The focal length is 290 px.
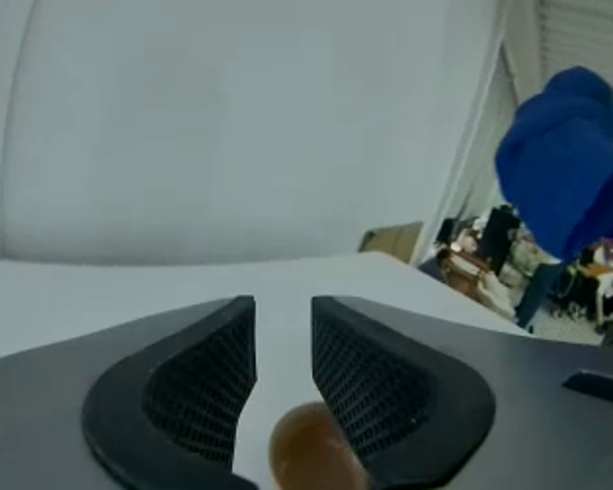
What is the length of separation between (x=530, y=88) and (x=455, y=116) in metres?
2.932

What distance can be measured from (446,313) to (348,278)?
233 millimetres

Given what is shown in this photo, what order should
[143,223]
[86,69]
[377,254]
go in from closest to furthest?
[86,69]
[143,223]
[377,254]

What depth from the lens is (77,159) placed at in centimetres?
35.3

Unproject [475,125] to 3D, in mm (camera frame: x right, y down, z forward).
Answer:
(1011, -638, 1524)

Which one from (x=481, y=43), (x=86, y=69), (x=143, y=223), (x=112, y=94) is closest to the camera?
(x=86, y=69)

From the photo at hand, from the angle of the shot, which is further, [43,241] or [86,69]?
[43,241]

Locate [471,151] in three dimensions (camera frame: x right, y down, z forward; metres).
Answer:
(1.578, -0.799, 2.528)

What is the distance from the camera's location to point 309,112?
62.9 cm

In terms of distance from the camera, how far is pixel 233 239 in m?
0.672

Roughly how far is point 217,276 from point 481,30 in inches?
67.33

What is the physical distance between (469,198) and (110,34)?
3.591m

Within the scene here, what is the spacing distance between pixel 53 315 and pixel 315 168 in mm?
627

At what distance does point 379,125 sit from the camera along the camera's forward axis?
862 mm

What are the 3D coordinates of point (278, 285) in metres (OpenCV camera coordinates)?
(-0.052, 0.077, 0.566)

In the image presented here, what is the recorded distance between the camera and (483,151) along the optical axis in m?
2.860

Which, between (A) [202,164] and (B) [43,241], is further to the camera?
(A) [202,164]

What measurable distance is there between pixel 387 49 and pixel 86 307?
0.910 metres

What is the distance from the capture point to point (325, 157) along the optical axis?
749 mm

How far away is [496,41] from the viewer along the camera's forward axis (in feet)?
4.339

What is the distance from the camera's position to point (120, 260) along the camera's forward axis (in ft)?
1.647

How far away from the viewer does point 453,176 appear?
164.7cm
